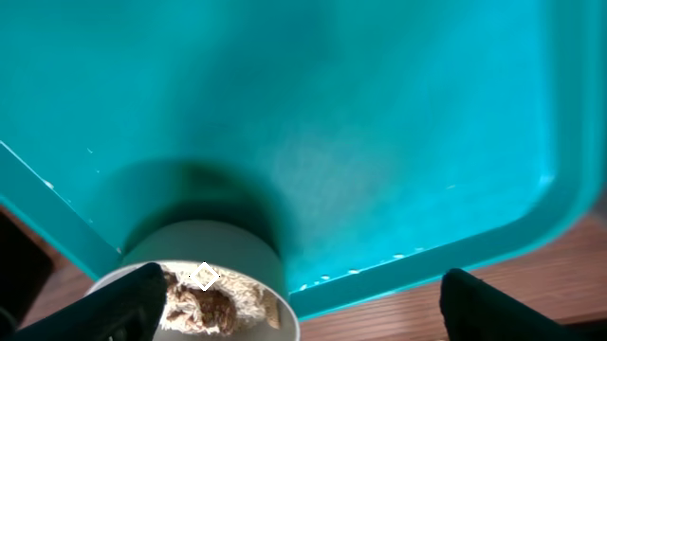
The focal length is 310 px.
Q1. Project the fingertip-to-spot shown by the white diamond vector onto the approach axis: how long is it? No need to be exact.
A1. 0.08 m

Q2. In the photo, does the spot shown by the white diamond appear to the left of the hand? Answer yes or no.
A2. Yes

